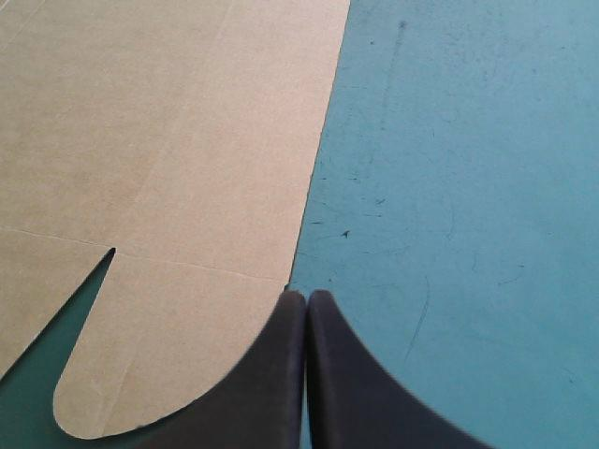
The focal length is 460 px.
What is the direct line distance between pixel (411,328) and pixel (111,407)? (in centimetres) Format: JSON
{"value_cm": 15.3}
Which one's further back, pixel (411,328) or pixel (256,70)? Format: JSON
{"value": "pixel (256,70)"}
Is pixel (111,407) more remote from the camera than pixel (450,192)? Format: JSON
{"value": false}
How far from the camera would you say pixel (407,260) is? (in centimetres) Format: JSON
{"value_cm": 27.1}
